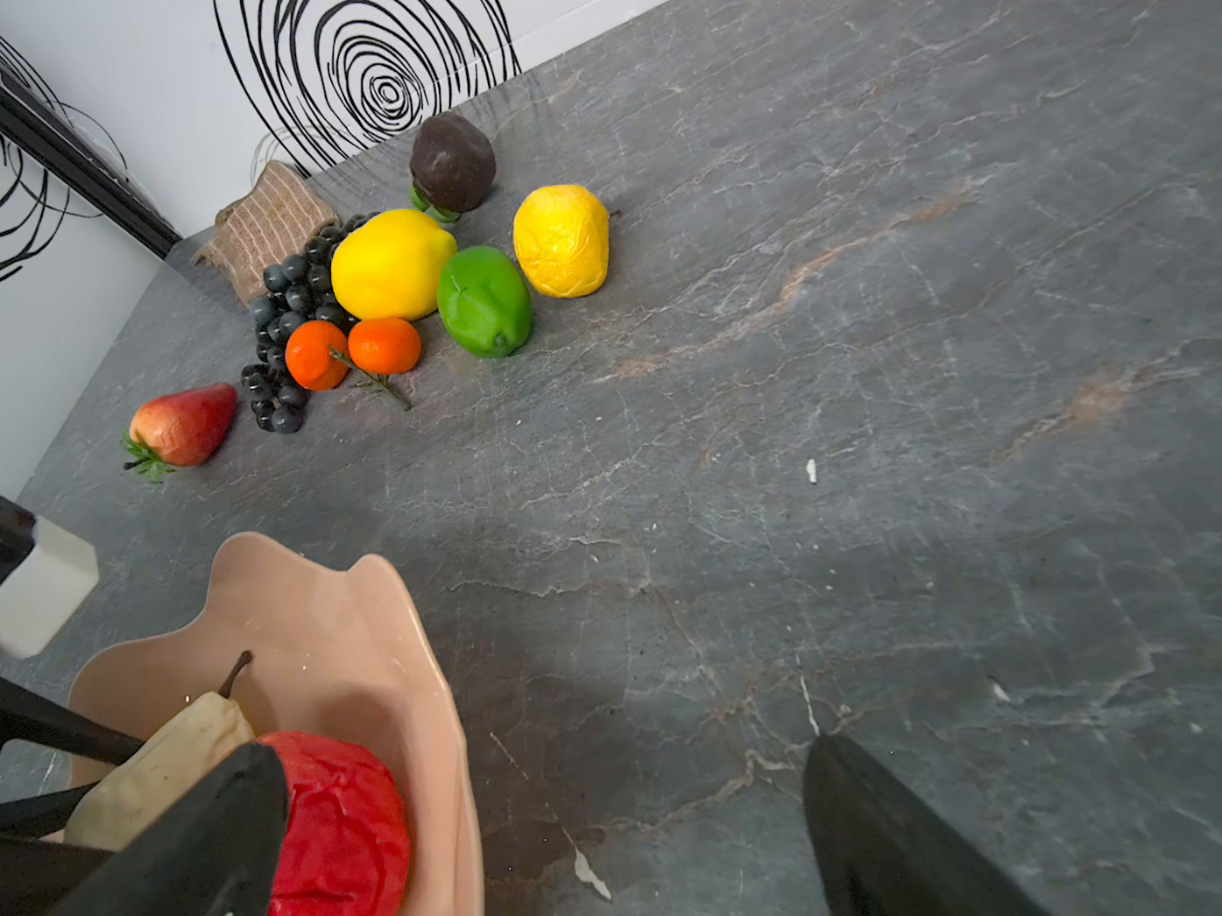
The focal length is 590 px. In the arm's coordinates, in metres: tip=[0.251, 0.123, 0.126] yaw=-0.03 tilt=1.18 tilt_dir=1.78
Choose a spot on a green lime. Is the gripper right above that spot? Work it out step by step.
Green lime: at (482, 285)
Where the gripper would land: (728, 830)
Gap right in the image ≈ -0.072 m
Gap up in the image ≈ 0.228 m
Image right, in the arm's axes = (cos(yaw), sin(yaw)) = (cos(-0.03), sin(-0.03)) = (1.000, -0.030)
Image up, in the arm's axes = (-sin(yaw), cos(yaw)) = (0.030, 1.000)
Move = gap right * image right + gap up * image up = -0.072 * (1.000, -0.030) + 0.228 * (0.030, 1.000) = (-0.065, 0.230) m
Goal = tip + move = (0.251, 0.123) + (-0.065, 0.230) = (0.186, 0.353) m
Length of the move = sqrt((-0.065)^2 + 0.230^2) = 0.239 m
Lined up (within 0.02 m)? 0.239 >= 0.02, so no
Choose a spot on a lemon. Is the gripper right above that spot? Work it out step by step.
Lemon: at (563, 214)
Where the gripper would land: (728, 830)
Gap right in the image ≈ -0.021 m
Gap up in the image ≈ 0.244 m
Image right, in the arm's axes = (cos(yaw), sin(yaw)) = (cos(-0.03), sin(-0.03)) = (1.000, -0.030)
Image up, in the arm's axes = (-sin(yaw), cos(yaw)) = (0.030, 1.000)
Move = gap right * image right + gap up * image up = -0.021 * (1.000, -0.030) + 0.244 * (0.030, 1.000) = (-0.014, 0.245) m
Goal = tip + move = (0.251, 0.123) + (-0.014, 0.245) = (0.237, 0.368) m
Length of the move = sqrt((-0.014)^2 + 0.245^2) = 0.245 m
Lined up (within 0.02 m)? 0.245 >= 0.02, so no
